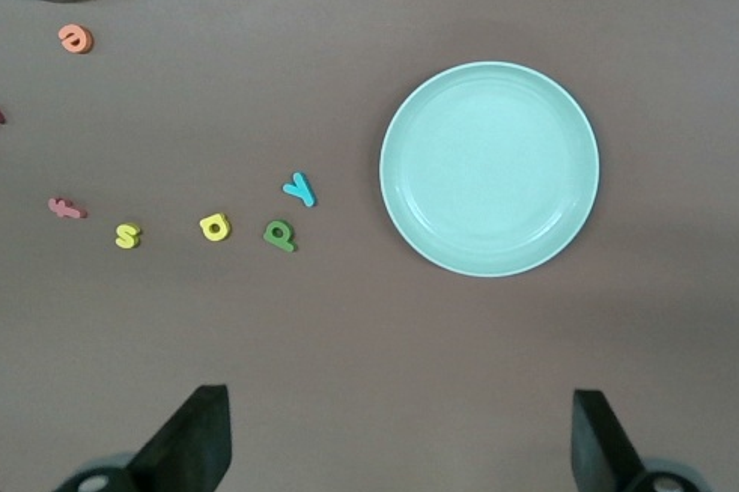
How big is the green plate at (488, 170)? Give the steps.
Physical size ~ 19.9 cm
Edges: (380, 170), (599, 170)
Size in the image = 599 - 380 = 219 px
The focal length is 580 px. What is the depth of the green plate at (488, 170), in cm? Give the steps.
Depth = focal length * physical size / size in the image = 580 * 19.9 / 219 = 52.7 cm
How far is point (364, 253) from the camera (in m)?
0.579
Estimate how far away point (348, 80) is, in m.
0.545
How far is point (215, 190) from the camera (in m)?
0.573
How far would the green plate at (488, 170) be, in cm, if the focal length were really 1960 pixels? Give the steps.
Depth = focal length * physical size / size in the image = 1960 * 19.9 / 219 = 178.1 cm
